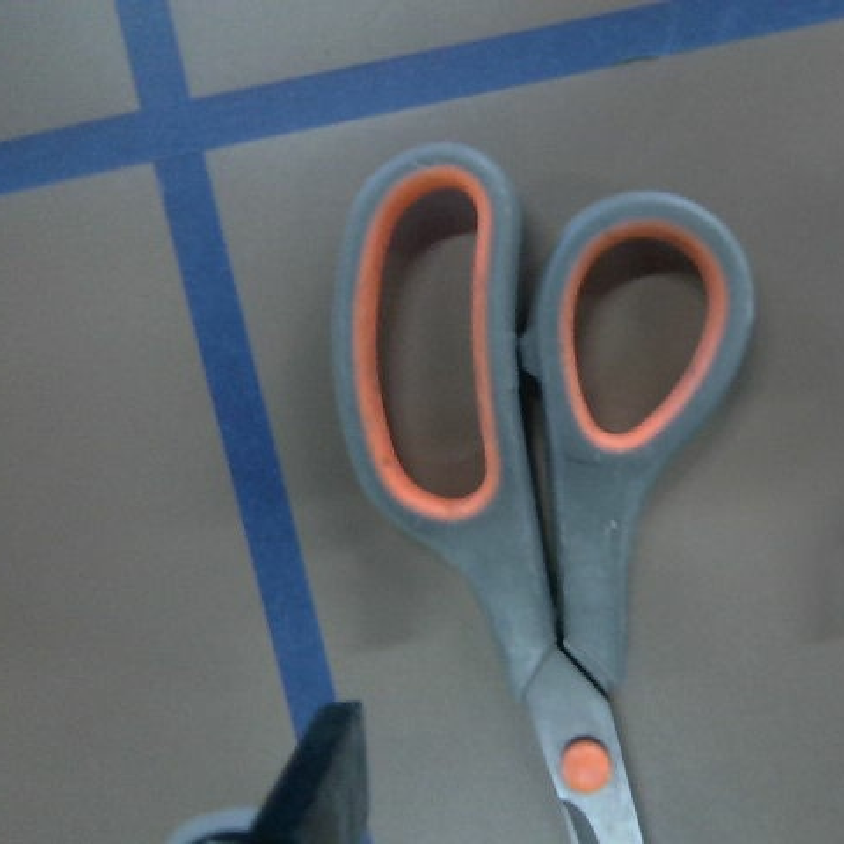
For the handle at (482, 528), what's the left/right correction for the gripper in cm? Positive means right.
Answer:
-2.4
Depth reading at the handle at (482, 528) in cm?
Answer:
15.3
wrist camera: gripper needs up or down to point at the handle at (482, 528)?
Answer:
up
